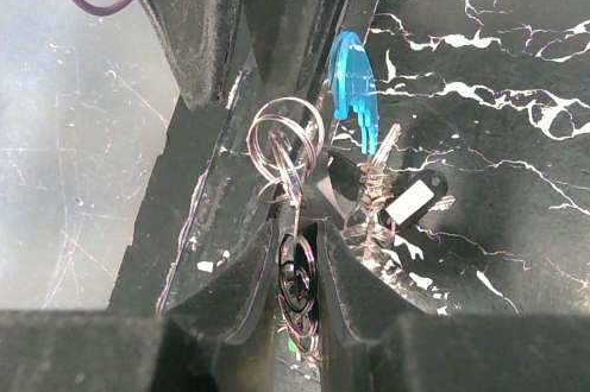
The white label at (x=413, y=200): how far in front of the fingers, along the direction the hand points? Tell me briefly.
Roughly 9.7 centimetres.
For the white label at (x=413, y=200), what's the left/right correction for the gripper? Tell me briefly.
Looks like 7.1 centimetres to the right.
